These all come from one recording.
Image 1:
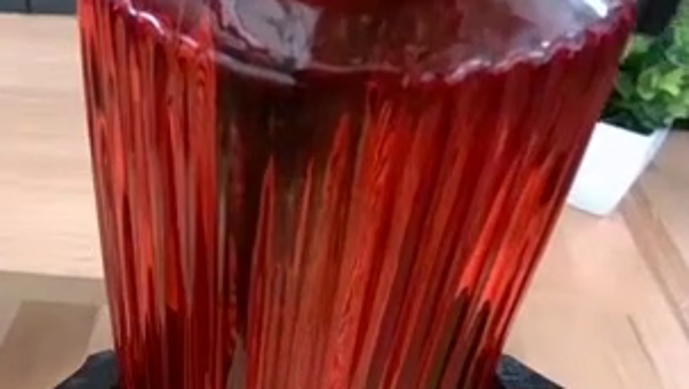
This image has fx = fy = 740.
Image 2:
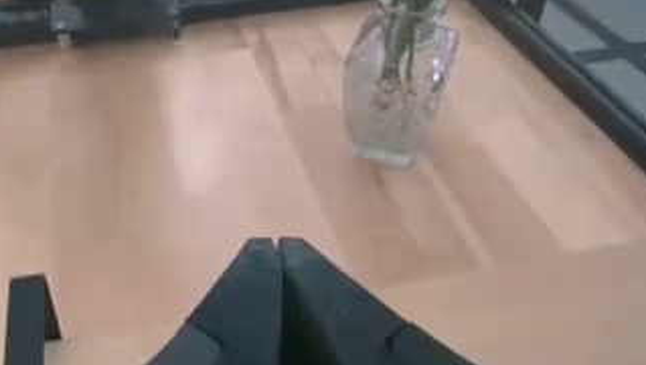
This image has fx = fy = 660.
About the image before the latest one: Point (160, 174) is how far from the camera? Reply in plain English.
It's about 2.8 inches away.
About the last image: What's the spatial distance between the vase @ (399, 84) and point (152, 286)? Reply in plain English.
Just about 8.5 inches.
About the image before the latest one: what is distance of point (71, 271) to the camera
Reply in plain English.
About 8.4 inches.
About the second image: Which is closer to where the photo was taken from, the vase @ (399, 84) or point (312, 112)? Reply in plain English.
The vase @ (399, 84) is closer.
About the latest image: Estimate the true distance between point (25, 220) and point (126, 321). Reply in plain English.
About 4.7 inches apart.
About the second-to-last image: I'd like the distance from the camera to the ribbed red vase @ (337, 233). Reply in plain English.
It's 2.8 inches away.
